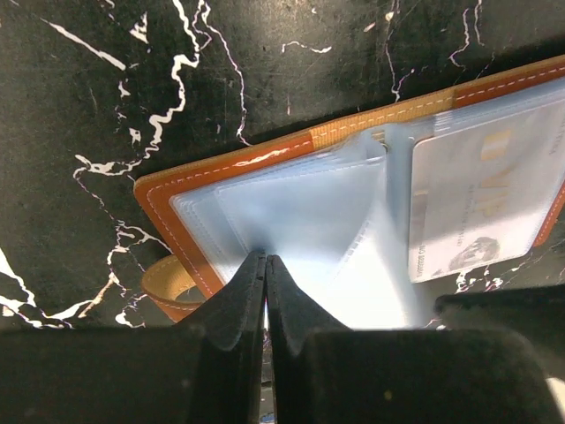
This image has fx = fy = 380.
> From the camera's point of view, which is nearer: point (204,128) or point (323,201)?
A) point (204,128)
B) point (323,201)
A)
> From the camera's point of view, which is nearer: point (494,138) or point (281,57)?
A) point (281,57)
B) point (494,138)
A)
> From the camera's point of view, which is nearer: point (218,147) or point (532,194)?
A) point (532,194)
B) point (218,147)
B)
> please estimate depth for point (283,198)
A) 13 centimetres
B) 4 centimetres
C) 2 centimetres
D) 7 centimetres
A)
> how far apart point (281,57) and point (323,201)
A) 1 centimetre
B) 2 centimetres
C) 5 centimetres
D) 3 centimetres
C)
> How far are point (532,194) and point (494,138) from each other?
A) 2 centimetres
B) 4 centimetres
B)
> Using depth, how far is point (218,147) from point (283,198)?
A) 1 centimetre
B) 3 centimetres
B)
